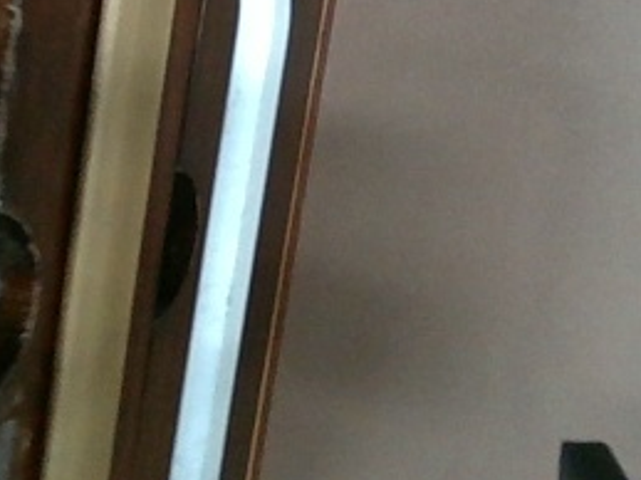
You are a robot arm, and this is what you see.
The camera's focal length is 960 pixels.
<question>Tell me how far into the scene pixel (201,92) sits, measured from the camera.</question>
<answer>24.6 cm.</answer>
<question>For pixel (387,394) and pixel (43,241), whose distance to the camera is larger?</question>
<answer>That would be pixel (387,394).</answer>
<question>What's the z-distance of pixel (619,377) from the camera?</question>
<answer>Maybe 33.6 cm.</answer>
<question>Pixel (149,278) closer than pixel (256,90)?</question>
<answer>No</answer>
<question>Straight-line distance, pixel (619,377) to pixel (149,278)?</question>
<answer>They're about 17.7 cm apart.</answer>
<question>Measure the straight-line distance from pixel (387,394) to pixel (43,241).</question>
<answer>The distance is about 19.5 cm.</answer>
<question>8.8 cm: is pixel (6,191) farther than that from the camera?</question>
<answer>Yes</answer>
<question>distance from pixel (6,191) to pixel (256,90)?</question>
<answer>Estimated: 5.3 cm.</answer>
